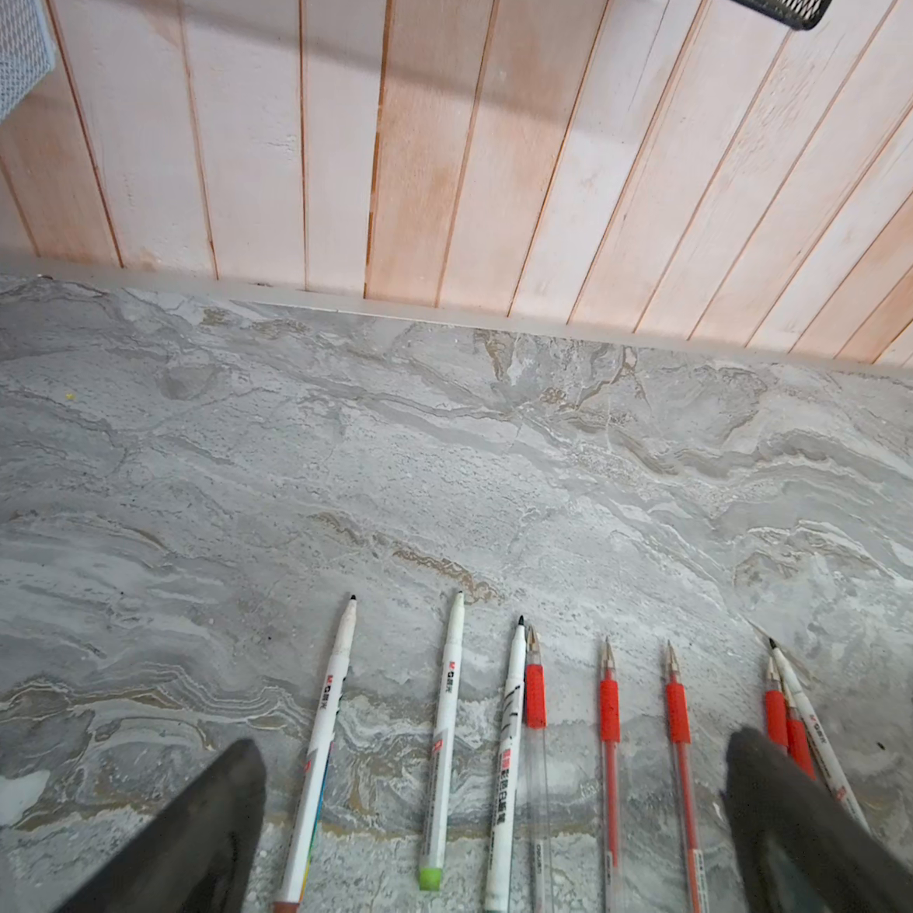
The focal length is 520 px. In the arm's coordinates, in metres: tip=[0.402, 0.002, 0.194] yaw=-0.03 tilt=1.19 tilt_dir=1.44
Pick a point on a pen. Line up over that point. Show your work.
Pen: at (502, 837)
Going straight down, the gripper lands at: (394, 860)
Gap right in the picture ≈ 0.048 m
Gap up in the picture ≈ 0.008 m
Picture right, in the arm's axes = (cos(yaw), sin(yaw)) = (cos(-0.03), sin(-0.03)) = (1.000, -0.030)
Picture up, in the arm's axes = (-sin(yaw), cos(yaw)) = (0.030, 1.000)
Move = gap right · picture right + gap up · picture up = 0.048 · (1.000, -0.030) + 0.008 · (0.030, 1.000) = (0.048, 0.007) m
Goal = tip + move = (0.402, 0.002) + (0.048, 0.007) = (0.450, 0.009) m
Length of the move = √(0.048² + 0.007²) = 0.049 m
Lined up before moving (within 0.02 m)? 0.049 ≥ 0.02, so no
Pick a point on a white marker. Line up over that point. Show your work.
White marker: at (304, 833)
Going straight down, the gripper lands at: (394, 860)
Gap right in the picture ≈ -0.039 m
Gap up in the picture ≈ 0.007 m
Picture right, in the arm's axes = (cos(yaw), sin(yaw)) = (cos(-0.03), sin(-0.03)) = (1.000, -0.030)
Picture up, in the arm's axes = (-sin(yaw), cos(yaw)) = (0.030, 1.000)
Move = gap right · picture right + gap up · picture up = -0.039 · (1.000, -0.030) + 0.007 · (0.030, 1.000) = (-0.039, 0.008) m
Goal = tip + move = (0.402, 0.002) + (-0.039, 0.008) = (0.363, 0.010) m
Length of the move = √((-0.039)² + 0.008²) = 0.040 m
Lined up before moving (within 0.02 m)? 0.040 ≥ 0.02, so no
